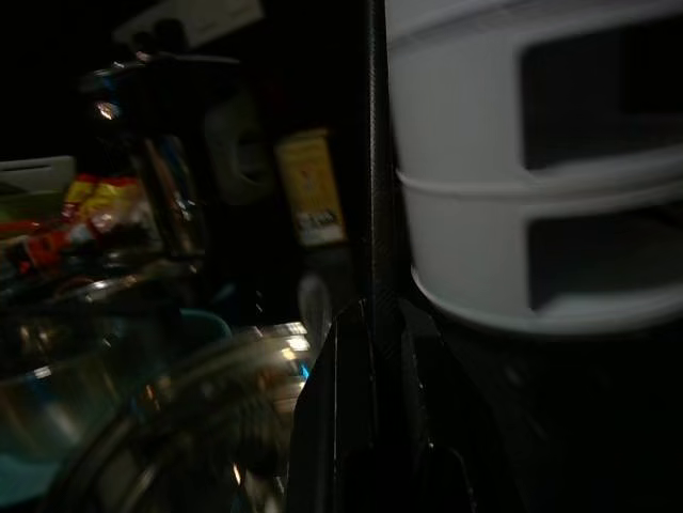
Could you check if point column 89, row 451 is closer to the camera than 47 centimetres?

Yep.

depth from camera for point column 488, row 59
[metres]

Approx. 0.258 metres.

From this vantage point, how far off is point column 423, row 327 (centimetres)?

Approx. 8.2 centimetres.

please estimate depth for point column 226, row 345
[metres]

Approx. 0.262 metres.

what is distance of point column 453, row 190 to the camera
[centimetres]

Approx. 29.9 centimetres.

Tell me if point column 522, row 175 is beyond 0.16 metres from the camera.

Yep.

